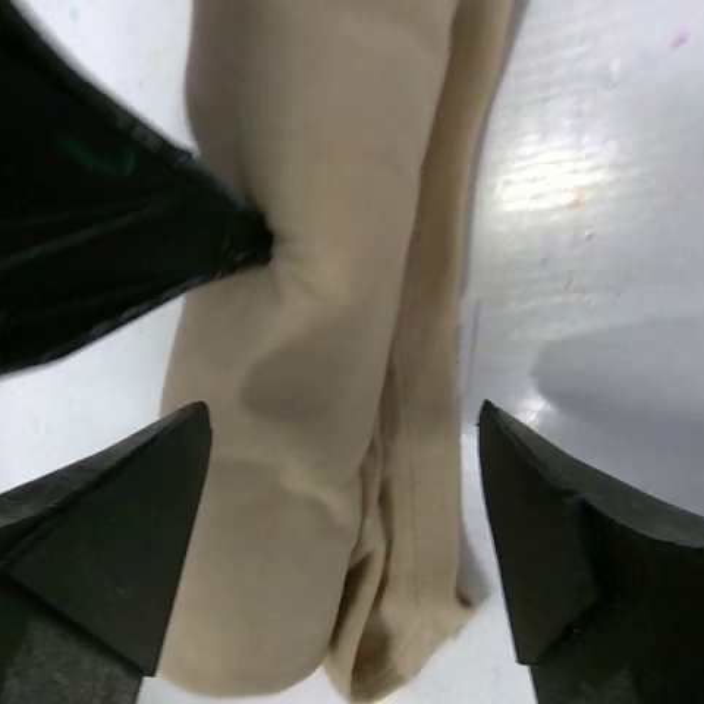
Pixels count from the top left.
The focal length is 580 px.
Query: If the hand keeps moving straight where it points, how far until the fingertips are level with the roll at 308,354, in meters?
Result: 0.019
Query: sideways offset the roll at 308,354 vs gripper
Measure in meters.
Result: left 0.010
